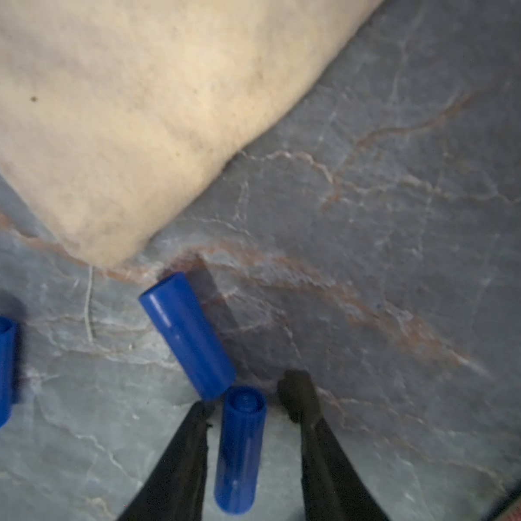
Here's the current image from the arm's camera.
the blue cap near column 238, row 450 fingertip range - 1 cm
